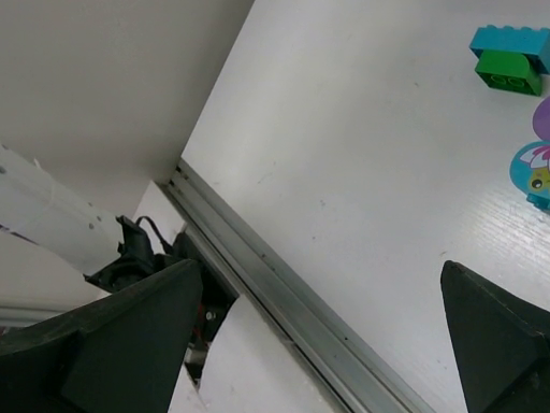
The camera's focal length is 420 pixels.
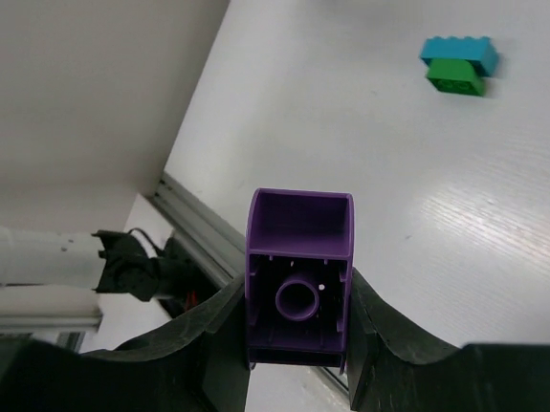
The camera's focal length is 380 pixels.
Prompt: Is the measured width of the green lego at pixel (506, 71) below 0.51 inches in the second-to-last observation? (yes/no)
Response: no

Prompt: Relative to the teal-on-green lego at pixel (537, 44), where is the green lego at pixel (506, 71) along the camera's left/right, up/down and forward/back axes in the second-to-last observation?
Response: left: 0.7 inches, down: 0.6 inches, forward: 0.5 inches

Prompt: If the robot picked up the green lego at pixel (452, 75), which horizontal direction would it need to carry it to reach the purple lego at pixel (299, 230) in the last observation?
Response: left

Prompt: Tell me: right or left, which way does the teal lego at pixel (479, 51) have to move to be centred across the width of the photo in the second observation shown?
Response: left

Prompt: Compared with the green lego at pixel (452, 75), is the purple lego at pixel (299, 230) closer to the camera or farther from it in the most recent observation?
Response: closer

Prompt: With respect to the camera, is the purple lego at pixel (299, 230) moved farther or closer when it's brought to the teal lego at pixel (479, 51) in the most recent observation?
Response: farther

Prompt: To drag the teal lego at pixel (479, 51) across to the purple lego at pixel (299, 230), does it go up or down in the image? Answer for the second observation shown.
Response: down

